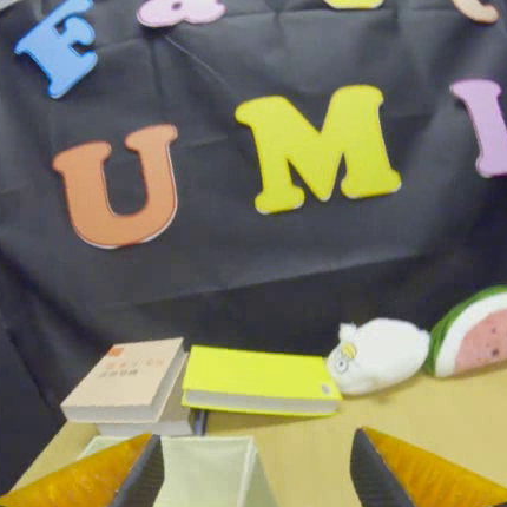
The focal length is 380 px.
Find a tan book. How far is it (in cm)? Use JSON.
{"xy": [126, 380], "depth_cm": 62.3}
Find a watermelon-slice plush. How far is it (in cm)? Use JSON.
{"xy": [496, 330], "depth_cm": 59.9}
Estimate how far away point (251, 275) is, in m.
0.907
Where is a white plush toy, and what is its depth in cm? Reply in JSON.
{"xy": [379, 355], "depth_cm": 63.0}
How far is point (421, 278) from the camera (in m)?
0.896
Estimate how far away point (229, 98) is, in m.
0.802
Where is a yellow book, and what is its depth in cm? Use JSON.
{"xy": [258, 382], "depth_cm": 61.9}
